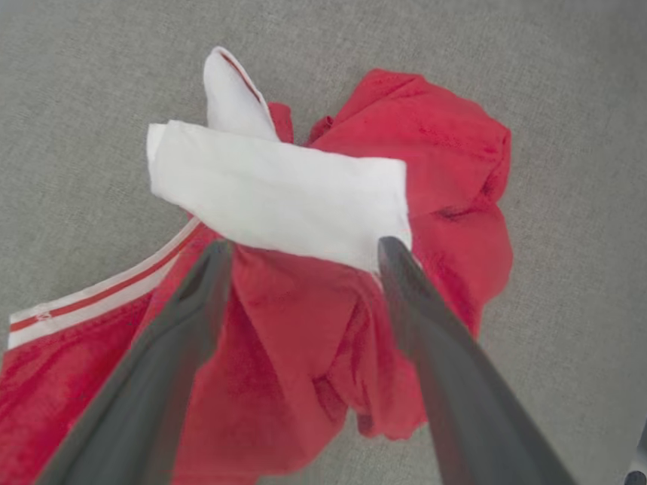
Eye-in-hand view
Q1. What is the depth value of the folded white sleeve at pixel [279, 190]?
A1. approximately 13.4 centimeters

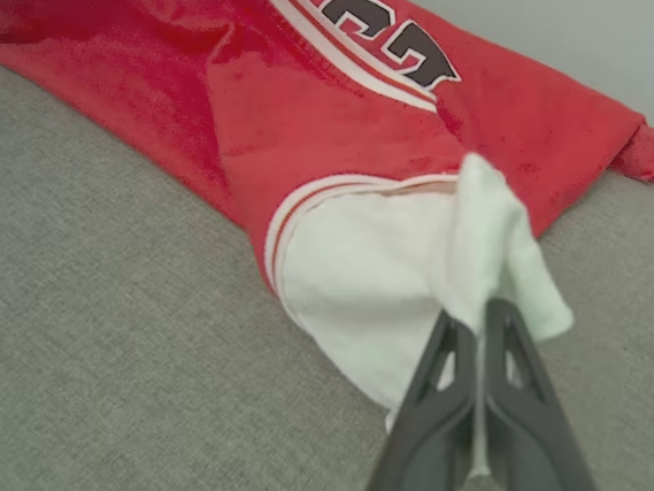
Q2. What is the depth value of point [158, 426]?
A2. approximately 20.1 centimeters

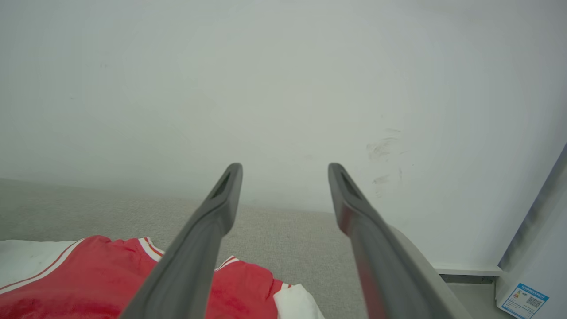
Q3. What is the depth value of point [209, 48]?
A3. approximately 51.1 centimeters

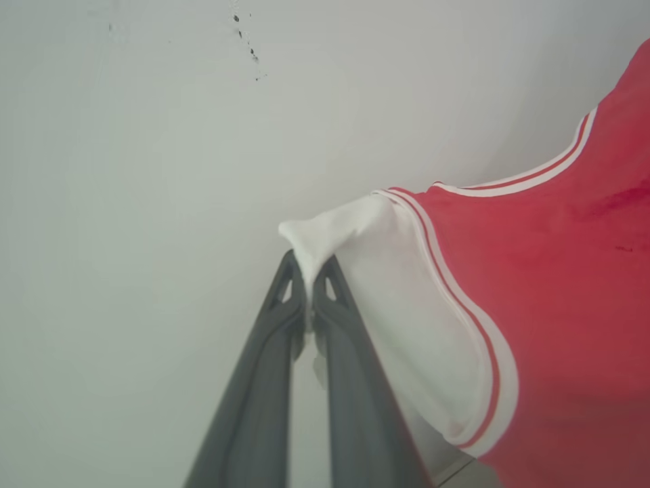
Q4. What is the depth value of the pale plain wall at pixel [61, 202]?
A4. approximately 26.2 centimeters

